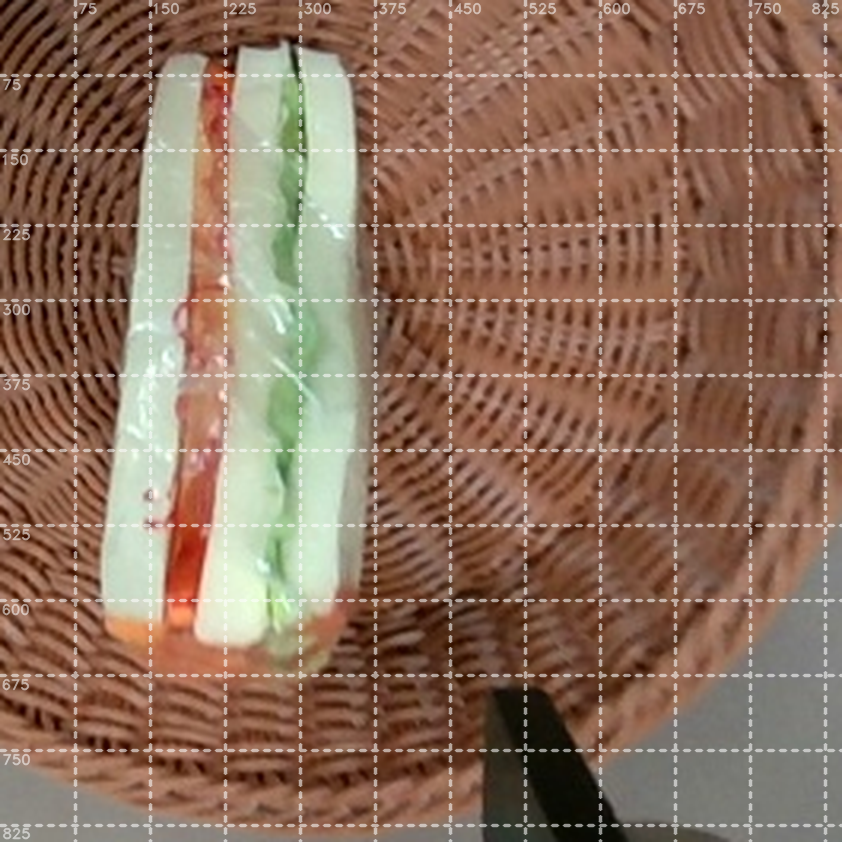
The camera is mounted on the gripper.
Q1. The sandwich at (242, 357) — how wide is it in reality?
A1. Measured across, the sandwich at (242, 357) comes to 51 millimeters.

